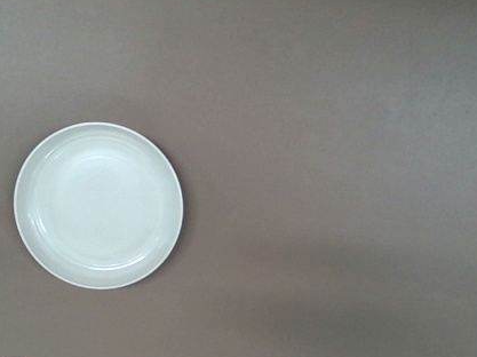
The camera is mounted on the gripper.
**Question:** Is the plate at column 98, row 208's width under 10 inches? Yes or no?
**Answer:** yes

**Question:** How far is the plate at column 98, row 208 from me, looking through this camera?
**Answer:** 53.8 centimetres

